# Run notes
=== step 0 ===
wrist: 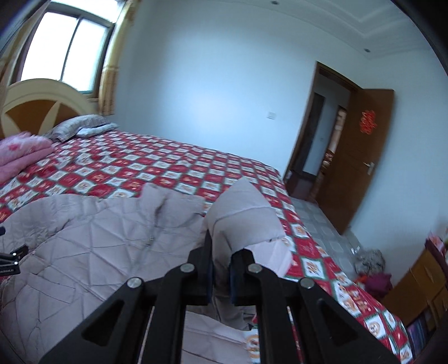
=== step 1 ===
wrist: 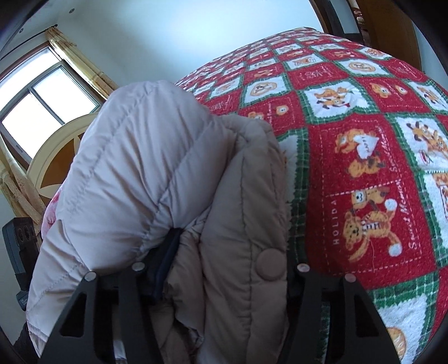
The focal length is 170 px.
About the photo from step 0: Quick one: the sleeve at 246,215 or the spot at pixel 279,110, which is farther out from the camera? The spot at pixel 279,110 is more distant.
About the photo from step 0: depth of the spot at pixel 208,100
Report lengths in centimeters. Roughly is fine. It's about 200 cm away.
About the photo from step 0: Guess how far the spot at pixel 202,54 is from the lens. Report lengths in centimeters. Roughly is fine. About 171 cm.
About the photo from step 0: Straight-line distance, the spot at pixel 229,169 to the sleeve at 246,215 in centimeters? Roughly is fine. Somewhere around 94 cm.
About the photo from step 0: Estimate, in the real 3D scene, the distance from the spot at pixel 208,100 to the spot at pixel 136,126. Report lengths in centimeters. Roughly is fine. Roughly 110 cm in a straight line.
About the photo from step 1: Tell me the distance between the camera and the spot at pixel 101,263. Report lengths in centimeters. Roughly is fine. Estimated at 7 cm.
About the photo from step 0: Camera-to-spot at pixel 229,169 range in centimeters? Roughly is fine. Roughly 104 cm.
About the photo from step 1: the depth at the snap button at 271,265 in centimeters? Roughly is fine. It's 7 cm away.
